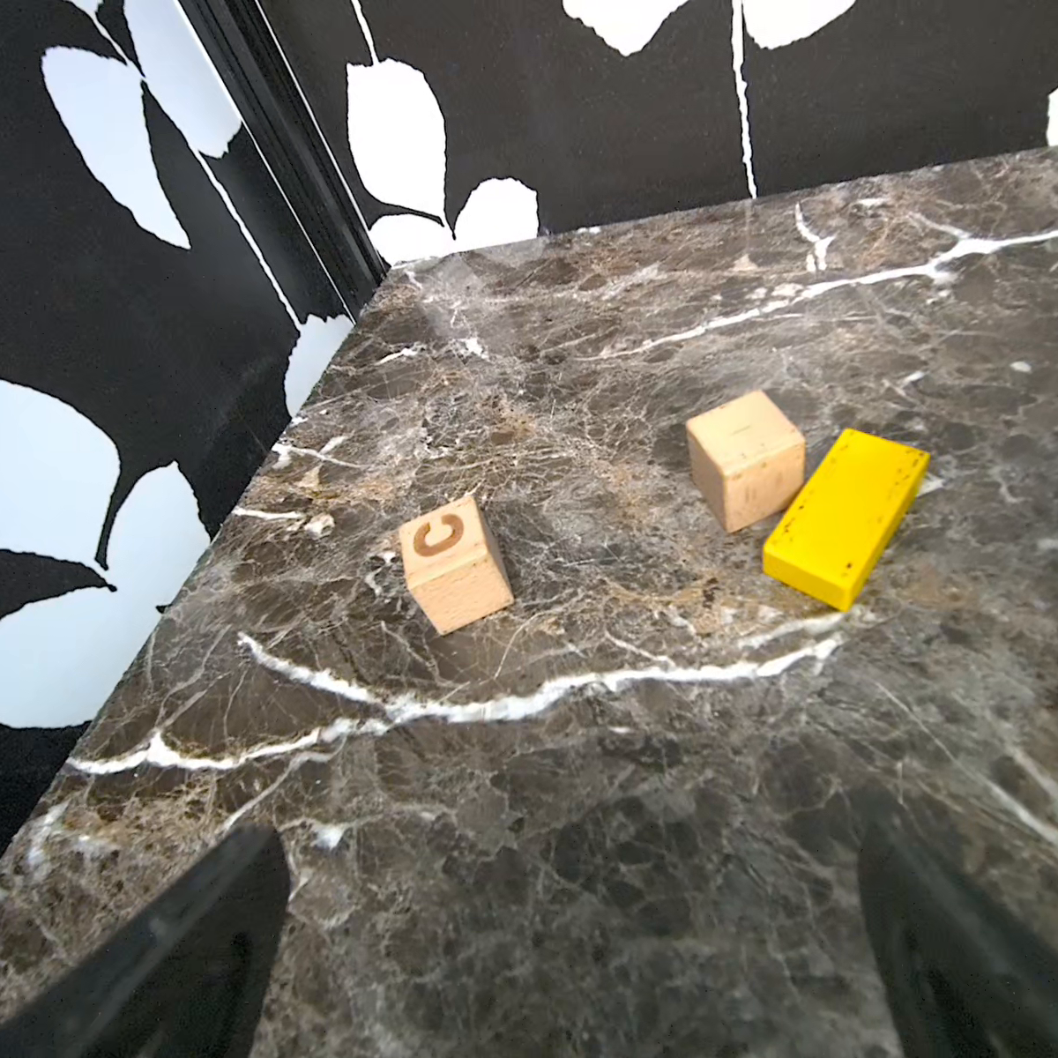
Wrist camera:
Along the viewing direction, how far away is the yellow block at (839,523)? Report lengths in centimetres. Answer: 18.6 centimetres
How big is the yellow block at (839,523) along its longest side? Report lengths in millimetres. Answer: 59 millimetres
